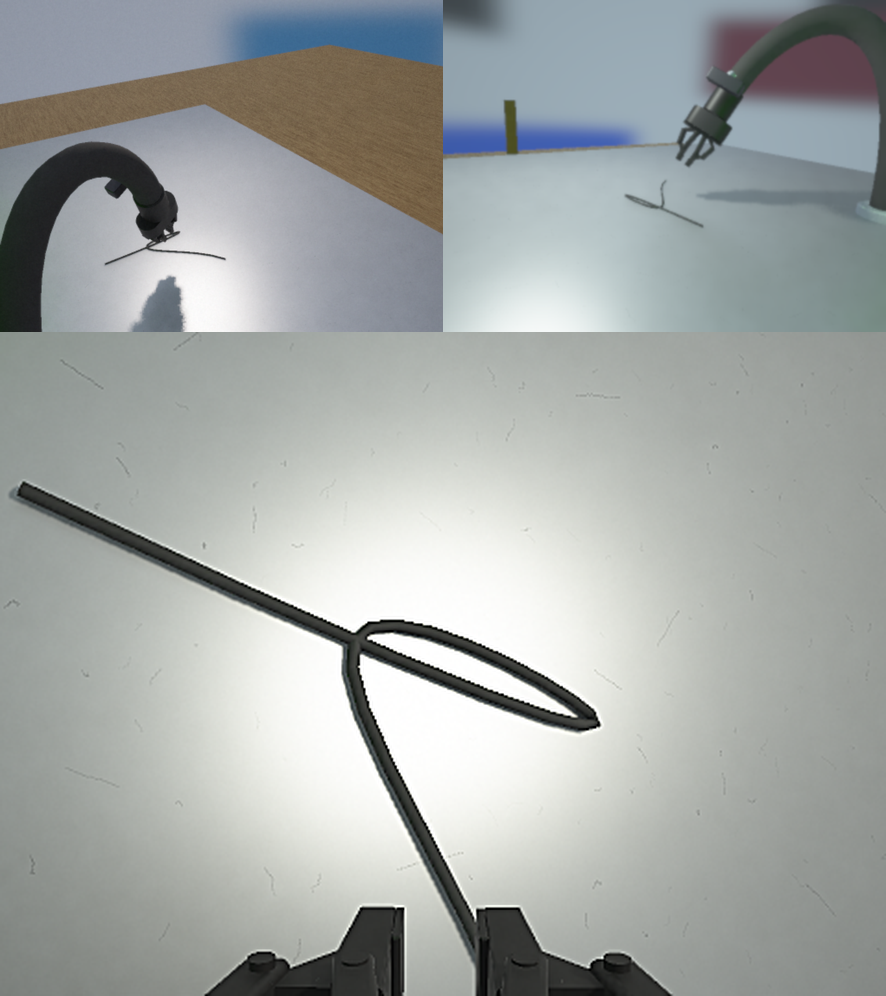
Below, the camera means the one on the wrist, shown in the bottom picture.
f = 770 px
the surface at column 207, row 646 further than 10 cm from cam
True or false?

true

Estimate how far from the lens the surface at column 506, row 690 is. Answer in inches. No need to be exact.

11 in

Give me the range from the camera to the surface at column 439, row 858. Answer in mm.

238 mm

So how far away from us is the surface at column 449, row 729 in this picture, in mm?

254 mm

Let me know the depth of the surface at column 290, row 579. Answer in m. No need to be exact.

0.24 m

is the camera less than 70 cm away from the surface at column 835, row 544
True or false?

true

